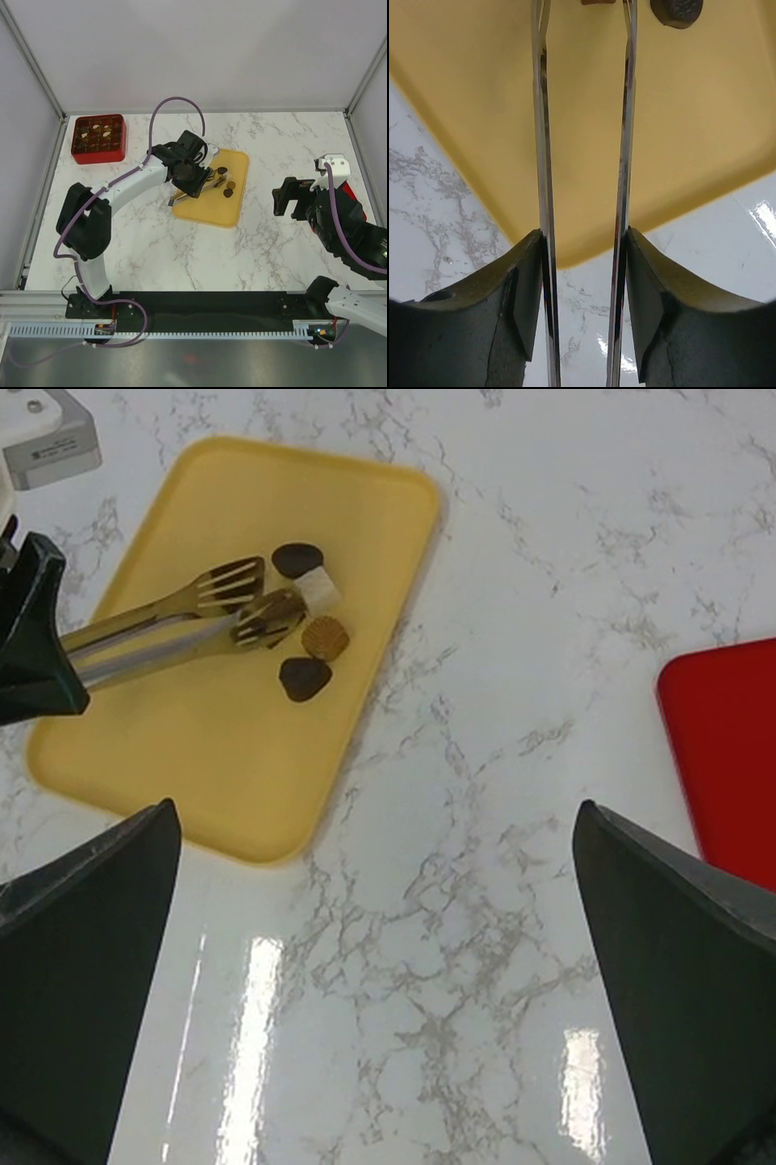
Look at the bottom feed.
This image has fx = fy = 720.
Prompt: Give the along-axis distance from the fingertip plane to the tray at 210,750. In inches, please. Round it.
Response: about 9 in

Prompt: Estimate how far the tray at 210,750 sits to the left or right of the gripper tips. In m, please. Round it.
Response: 0.11 m left

